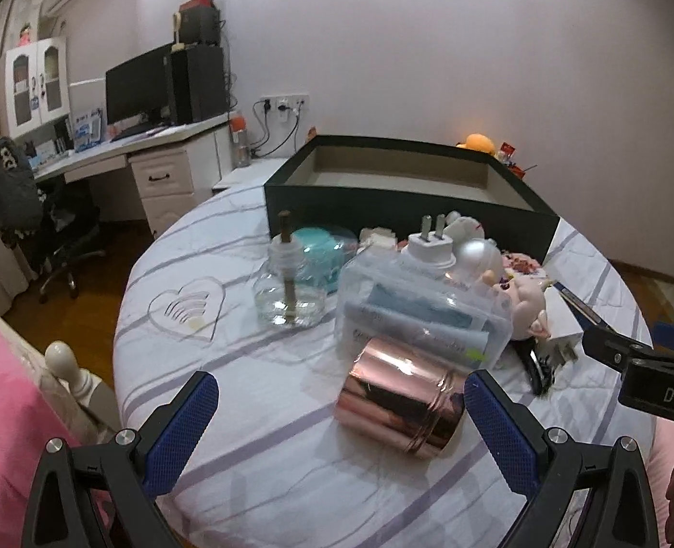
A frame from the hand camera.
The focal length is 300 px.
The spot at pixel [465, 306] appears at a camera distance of 13.0 centimetres.
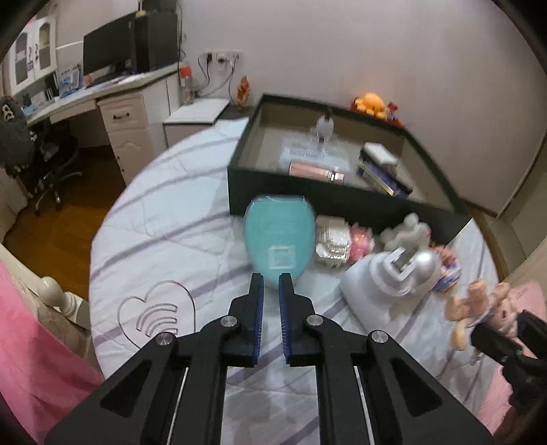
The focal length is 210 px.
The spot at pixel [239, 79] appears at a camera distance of 109.6 centimetres.
